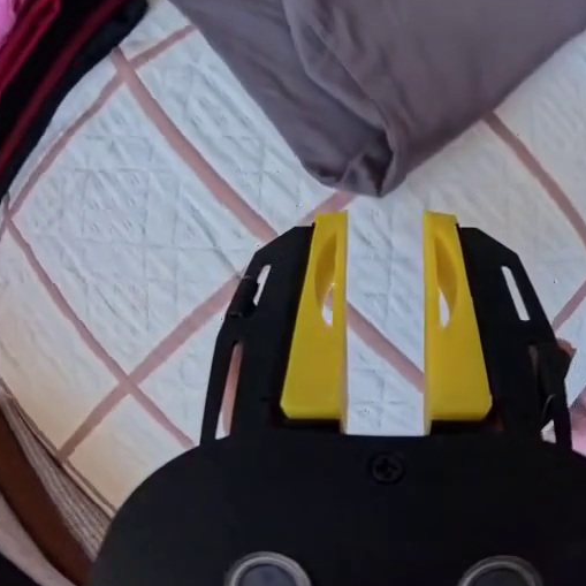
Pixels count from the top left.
Estimate the true distance between pixel 252,222 and pixel 332,165. Tell me briefly.
Answer:
Looks like 0.067 m.
Which is closer to where the photo was taken from, pixel 397,146 or pixel 515,372? Tell me briefly.
Answer:
Pixel 515,372 sits closer.
If I'm looking through this camera, how far away is pixel 418,164? Tell me briefly.
Answer:
The depth is 0.194 m.
So how far away from us is pixel 252,222 in this picture? Tell me briefly.
Answer:
Estimated at 0.222 m.
Find the distance between pixel 515,372 and pixel 271,126. Tell me briefly.
Answer:
Around 0.209 m, point to point.
How far is pixel 332,165 from me, looking through this camera? Tell me briefly.
Answer:
The depth is 0.204 m.
Camera distance of pixel 425,27? Tell me briefly.
Answer:
I'd say 0.167 m.
